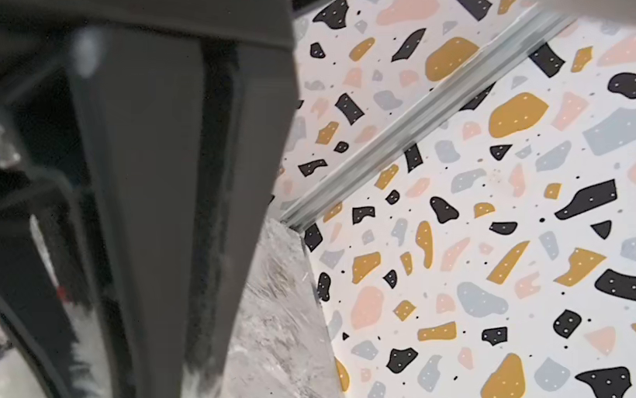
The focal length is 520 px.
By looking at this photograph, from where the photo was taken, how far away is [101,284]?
0.070 m

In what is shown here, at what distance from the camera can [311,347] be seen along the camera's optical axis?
0.722 meters

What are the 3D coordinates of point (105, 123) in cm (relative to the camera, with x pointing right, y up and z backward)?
(-2.5, 0.8, -5.9)

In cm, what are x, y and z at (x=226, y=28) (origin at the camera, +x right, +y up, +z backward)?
(-1.4, 2.2, -7.7)

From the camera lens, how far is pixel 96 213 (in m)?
0.067

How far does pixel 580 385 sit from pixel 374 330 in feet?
0.806

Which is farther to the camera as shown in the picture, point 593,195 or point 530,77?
point 530,77

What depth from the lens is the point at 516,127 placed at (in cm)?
78.7

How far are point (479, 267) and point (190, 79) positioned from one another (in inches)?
27.59

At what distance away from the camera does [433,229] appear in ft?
2.609

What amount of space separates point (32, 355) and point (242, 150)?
5.3cm

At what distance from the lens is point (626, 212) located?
0.670 m

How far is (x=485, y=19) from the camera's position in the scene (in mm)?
805

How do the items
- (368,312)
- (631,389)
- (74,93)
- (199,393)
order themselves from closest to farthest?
(74,93)
(199,393)
(631,389)
(368,312)

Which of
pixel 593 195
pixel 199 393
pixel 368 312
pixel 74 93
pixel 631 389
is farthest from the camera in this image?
pixel 368 312

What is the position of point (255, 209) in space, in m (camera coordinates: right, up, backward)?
(-0.011, -0.002, -0.091)

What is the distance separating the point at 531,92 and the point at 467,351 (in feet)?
1.063

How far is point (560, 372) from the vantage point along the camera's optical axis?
631 mm

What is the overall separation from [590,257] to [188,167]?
2.193 feet

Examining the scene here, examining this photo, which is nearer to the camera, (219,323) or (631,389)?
(219,323)

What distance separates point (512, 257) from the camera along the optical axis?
71.5cm

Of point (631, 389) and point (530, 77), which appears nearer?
point (631, 389)

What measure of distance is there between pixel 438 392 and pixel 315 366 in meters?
0.150
